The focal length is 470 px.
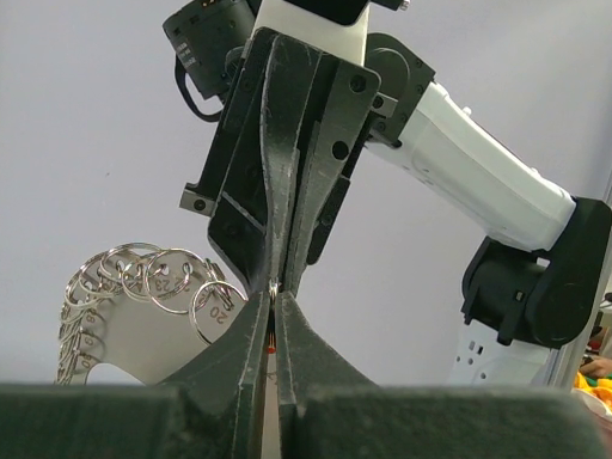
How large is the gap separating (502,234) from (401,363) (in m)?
0.429

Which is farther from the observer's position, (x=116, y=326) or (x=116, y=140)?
(x=116, y=140)

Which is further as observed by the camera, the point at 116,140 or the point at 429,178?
the point at 116,140

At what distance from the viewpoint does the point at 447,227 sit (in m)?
0.747

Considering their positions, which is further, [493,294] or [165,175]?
[165,175]

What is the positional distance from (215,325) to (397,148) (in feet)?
0.799

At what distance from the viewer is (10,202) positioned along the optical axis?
0.742 meters

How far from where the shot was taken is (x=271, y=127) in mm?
199

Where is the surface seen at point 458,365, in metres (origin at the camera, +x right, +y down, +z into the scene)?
(0.146, 0.130, 0.448)

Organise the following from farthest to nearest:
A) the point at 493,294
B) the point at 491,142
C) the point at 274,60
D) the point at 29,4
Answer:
the point at 29,4, the point at 493,294, the point at 491,142, the point at 274,60

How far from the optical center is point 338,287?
2.488 feet

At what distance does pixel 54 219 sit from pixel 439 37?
0.674 metres

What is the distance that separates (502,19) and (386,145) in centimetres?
49.5

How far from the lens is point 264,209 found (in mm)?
214

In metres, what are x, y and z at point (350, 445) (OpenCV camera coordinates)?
(0.003, 0.015, 0.032)

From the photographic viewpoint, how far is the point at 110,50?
715 mm

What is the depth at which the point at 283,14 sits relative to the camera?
0.219 meters

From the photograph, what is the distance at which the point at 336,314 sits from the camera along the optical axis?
0.764m

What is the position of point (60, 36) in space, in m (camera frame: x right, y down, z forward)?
(-0.386, -0.303, 0.712)

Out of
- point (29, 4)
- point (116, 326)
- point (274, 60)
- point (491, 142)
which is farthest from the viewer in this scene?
point (29, 4)

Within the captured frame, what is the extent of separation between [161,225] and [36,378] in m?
0.358

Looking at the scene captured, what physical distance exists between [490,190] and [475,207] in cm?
1.8

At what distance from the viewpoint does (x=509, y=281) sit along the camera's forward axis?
0.419 metres
